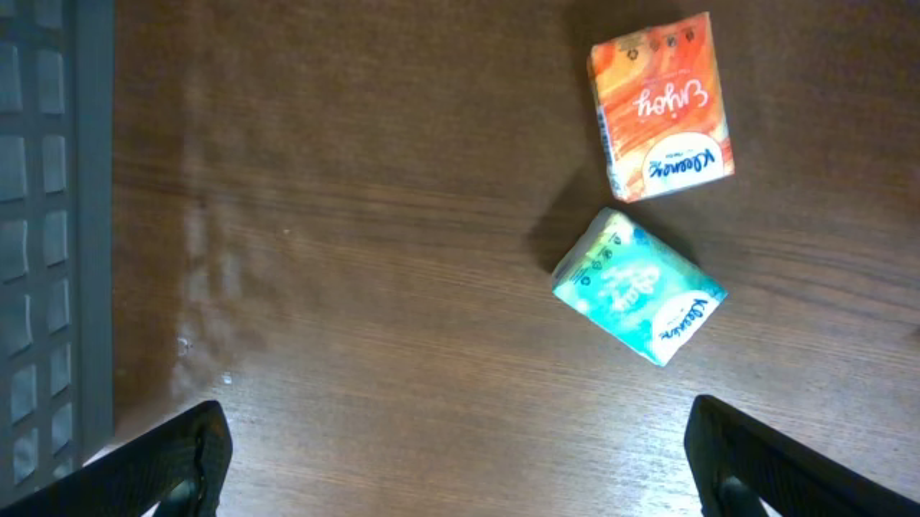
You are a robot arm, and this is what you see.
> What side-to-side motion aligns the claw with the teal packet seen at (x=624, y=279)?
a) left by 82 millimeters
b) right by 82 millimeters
b
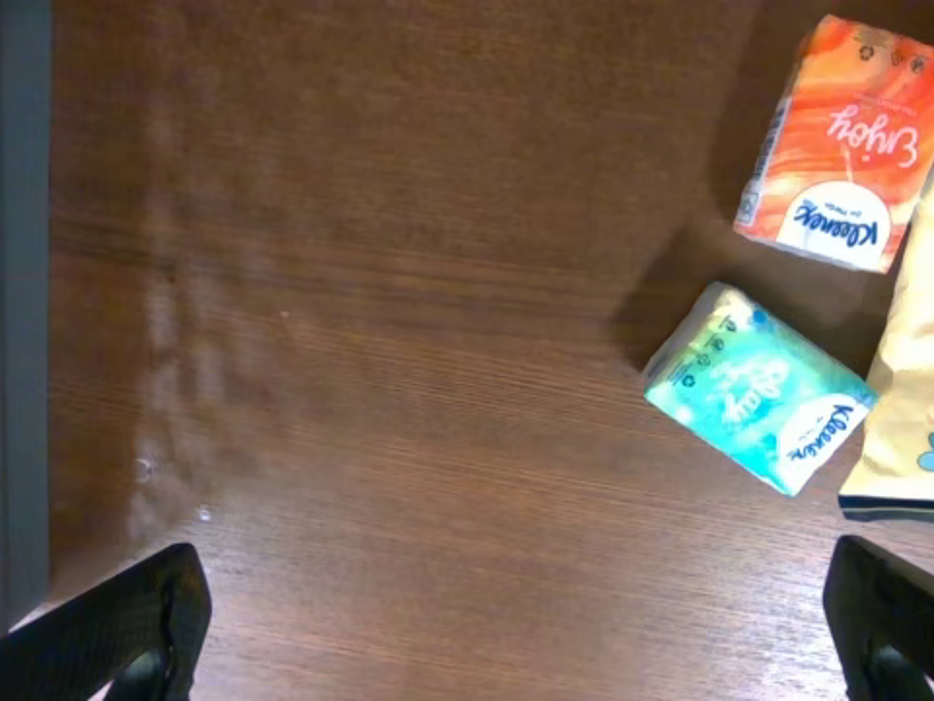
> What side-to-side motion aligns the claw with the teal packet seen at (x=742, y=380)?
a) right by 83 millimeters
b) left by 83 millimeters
a
